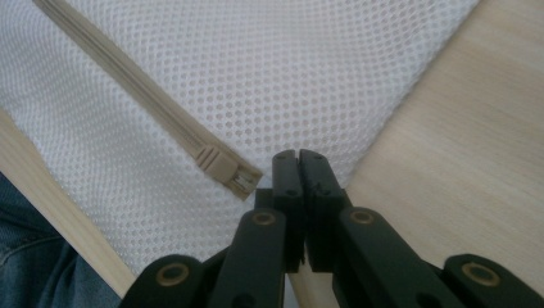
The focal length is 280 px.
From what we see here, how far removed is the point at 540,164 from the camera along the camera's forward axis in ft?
0.368

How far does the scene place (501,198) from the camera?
4.46 inches

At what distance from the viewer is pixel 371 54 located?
4.38 inches

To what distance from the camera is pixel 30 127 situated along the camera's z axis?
15.2 cm

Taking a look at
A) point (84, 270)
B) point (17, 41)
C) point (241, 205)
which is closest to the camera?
point (241, 205)

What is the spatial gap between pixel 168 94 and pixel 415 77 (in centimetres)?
10.2

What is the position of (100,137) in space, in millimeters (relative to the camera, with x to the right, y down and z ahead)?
(-80, -7, 131)

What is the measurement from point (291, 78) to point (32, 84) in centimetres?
14.6

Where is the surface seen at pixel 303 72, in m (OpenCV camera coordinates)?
(0.013, -0.033, 0.113)

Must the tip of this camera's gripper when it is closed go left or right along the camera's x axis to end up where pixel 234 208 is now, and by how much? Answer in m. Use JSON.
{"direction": "left", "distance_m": 0.023}

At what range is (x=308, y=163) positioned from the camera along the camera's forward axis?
8.8cm

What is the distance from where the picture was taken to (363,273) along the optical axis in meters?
0.054

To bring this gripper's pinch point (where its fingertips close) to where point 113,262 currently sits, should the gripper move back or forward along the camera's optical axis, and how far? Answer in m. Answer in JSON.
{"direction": "forward", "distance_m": 0.026}

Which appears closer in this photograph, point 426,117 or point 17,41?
point 426,117

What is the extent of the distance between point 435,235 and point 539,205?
4.1 cm

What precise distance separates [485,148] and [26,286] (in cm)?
31.1

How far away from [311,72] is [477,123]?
2.98 inches

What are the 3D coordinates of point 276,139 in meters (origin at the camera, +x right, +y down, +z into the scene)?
(0.002, -0.006, 0.108)

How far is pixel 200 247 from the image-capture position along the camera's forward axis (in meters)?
0.103

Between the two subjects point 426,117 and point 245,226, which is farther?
point 426,117

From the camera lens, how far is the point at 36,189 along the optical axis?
0.155 metres

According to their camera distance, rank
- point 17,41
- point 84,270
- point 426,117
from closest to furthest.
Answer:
point 426,117 < point 17,41 < point 84,270

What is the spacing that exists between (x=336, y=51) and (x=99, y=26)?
0.398 ft

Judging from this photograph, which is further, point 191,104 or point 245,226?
point 191,104

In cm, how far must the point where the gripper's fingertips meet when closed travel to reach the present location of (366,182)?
3.5

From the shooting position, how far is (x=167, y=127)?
11.4cm

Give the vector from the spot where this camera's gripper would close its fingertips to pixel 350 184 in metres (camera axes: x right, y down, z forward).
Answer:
(0.024, 0.006, 0.004)
